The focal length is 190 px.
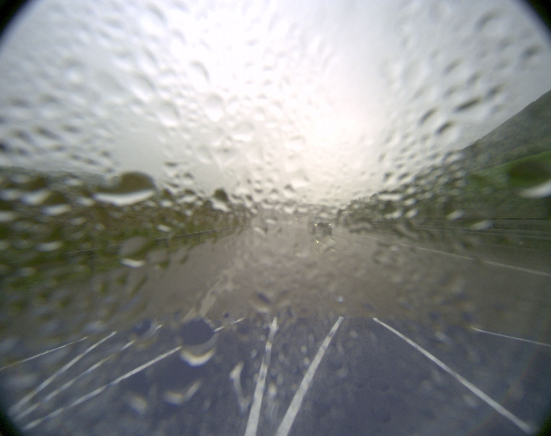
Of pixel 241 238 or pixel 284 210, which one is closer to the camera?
pixel 284 210

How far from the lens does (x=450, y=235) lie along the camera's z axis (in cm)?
1157

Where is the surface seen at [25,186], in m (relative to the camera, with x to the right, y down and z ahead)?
(-15.70, -2.08, 12.10)

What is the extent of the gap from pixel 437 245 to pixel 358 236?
4.89 metres

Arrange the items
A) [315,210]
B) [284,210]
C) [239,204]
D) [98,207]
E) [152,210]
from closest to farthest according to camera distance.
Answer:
1. [315,210]
2. [284,210]
3. [98,207]
4. [152,210]
5. [239,204]

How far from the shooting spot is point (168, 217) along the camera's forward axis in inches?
814

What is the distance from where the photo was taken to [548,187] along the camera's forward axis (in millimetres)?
24729

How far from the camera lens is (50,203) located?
11.7m

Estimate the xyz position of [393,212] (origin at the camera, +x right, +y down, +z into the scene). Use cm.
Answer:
(3624, -243, 6013)

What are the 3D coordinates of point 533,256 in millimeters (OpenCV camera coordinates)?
(10155, 1427, 7662)

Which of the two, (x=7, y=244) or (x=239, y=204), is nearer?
(x=7, y=244)

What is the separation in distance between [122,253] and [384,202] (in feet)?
255

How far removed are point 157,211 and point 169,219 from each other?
177cm

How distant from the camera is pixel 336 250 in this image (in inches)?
374

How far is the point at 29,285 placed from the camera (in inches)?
239

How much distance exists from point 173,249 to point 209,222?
16396mm

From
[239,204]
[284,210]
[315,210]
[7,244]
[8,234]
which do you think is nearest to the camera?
[315,210]

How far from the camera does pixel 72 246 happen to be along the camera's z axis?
9.12 meters

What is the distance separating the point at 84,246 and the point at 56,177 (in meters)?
15.9

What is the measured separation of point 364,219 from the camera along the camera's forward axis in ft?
78.5

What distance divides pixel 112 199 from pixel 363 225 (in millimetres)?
27063

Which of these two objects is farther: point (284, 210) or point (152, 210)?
point (152, 210)

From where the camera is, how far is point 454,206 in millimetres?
38323
